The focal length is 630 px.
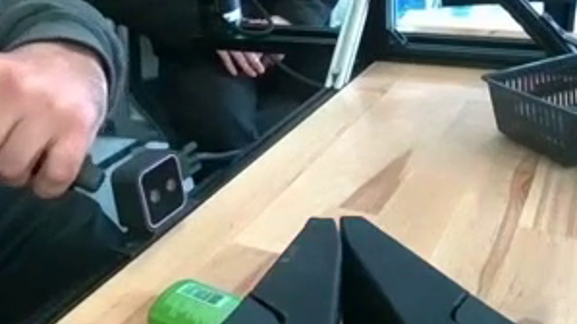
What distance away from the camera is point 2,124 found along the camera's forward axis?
298 mm

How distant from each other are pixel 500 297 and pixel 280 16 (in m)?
0.665

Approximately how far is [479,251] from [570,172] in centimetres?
14.1

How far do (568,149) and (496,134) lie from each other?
82mm

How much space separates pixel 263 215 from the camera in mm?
479

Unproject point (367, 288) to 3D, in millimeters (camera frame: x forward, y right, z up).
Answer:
(83, 10, -16)

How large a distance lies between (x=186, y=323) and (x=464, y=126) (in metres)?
0.365

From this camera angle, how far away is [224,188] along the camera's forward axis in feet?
1.711

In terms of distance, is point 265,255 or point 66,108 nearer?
point 66,108

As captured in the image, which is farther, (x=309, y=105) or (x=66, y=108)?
(x=309, y=105)

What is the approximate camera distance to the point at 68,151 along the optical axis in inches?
12.47

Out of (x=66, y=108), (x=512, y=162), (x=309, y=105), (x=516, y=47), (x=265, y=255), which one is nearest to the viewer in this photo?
(x=66, y=108)

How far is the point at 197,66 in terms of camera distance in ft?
3.331

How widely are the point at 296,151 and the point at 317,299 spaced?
1.660 ft

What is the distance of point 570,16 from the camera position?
1.024 meters

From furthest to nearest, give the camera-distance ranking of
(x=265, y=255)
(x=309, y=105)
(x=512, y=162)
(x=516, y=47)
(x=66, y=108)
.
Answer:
(x=516, y=47) → (x=309, y=105) → (x=512, y=162) → (x=265, y=255) → (x=66, y=108)

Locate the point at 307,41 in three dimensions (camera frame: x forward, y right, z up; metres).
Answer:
(0.857, 0.027, 0.166)

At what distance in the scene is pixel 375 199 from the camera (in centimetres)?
48.8

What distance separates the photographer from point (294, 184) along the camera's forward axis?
1.706 feet

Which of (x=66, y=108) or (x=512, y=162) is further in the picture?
(x=512, y=162)

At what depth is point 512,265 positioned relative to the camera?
402 millimetres

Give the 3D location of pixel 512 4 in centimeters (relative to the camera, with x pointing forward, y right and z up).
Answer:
(71.8, 25.9, 18.2)
